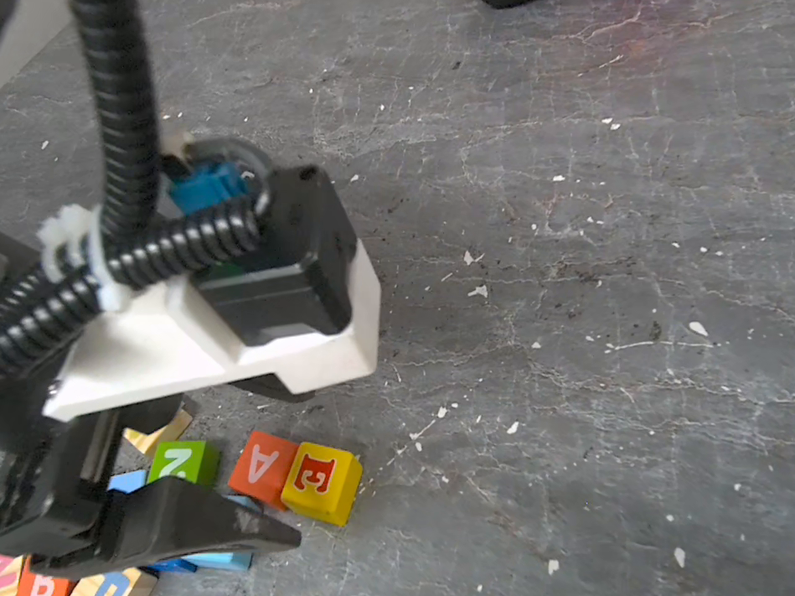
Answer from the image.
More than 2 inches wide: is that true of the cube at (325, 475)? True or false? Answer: false
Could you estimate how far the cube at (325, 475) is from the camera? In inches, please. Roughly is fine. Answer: 10 inches
